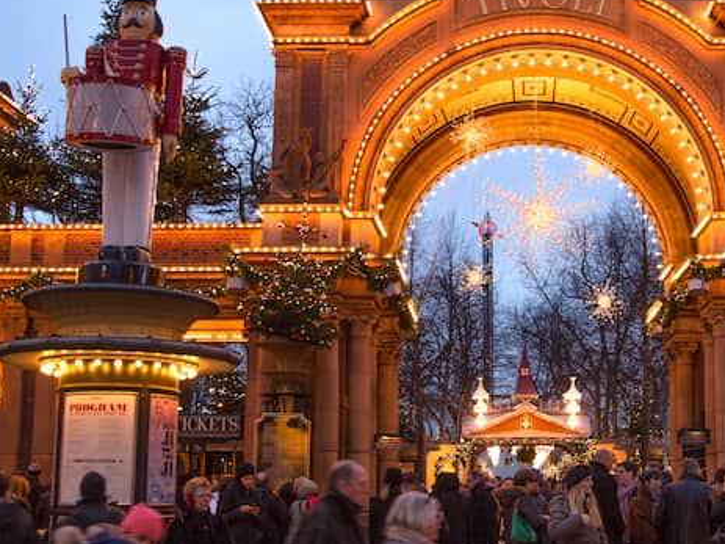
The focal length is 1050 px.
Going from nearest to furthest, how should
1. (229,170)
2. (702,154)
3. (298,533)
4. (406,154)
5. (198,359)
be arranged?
(298,533)
(198,359)
(702,154)
(406,154)
(229,170)

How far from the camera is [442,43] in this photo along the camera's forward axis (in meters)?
23.5

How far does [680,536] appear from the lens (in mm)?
10304

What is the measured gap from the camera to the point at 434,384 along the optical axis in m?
52.5

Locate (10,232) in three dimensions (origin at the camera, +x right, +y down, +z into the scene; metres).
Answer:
(-7.75, -0.86, 24.94)

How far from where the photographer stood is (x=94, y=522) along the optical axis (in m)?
8.12

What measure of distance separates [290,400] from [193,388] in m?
17.0

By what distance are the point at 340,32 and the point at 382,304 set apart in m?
6.18

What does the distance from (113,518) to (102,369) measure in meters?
1.61

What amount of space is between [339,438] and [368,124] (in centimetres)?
684

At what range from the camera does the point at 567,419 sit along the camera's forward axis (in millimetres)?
34156

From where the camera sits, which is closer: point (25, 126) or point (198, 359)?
point (198, 359)

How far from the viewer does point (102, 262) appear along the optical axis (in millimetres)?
10288

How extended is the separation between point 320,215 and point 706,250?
27.9 feet

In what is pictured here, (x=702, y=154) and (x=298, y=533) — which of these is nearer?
(x=298, y=533)

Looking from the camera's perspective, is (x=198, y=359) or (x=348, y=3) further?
(x=348, y=3)

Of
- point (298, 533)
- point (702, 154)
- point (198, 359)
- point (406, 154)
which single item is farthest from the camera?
point (406, 154)

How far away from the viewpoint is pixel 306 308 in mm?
20221

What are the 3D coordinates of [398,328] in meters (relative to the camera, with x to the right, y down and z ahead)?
(1.01, 1.53, 28.72)

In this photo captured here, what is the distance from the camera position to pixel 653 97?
2296cm

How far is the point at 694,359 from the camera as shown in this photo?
25.7m

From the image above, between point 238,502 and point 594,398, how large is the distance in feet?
118

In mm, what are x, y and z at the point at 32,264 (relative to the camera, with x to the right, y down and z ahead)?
(-7184, -161, 24553)
